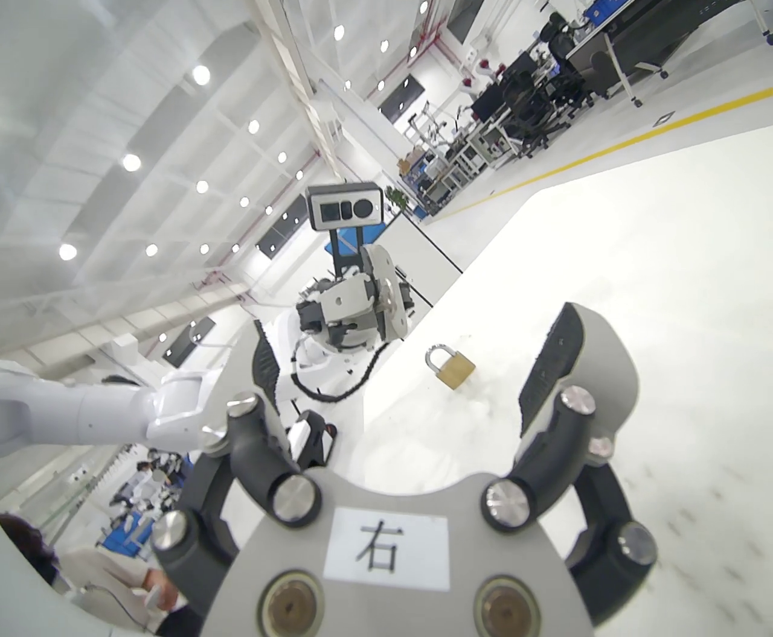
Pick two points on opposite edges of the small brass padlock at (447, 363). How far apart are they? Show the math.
Physical span: about 4.3 cm
Edge pixels: (436, 377), (457, 352)
Span in pixels = sqrt((457 - 436)^2 + (377 - 352)^2) = 33 px
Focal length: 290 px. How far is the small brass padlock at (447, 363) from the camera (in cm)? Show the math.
Distance from the camera = focal length * physical span / span in pixels = 290 * 4.3 / 33 = 37.8 cm
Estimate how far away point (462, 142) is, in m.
5.905
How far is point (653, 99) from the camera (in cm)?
223.4
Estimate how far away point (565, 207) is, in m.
0.464
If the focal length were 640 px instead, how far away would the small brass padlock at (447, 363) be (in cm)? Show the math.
Distance from the camera = focal length * physical span / span in pixels = 640 * 4.3 / 33 = 83.4 cm
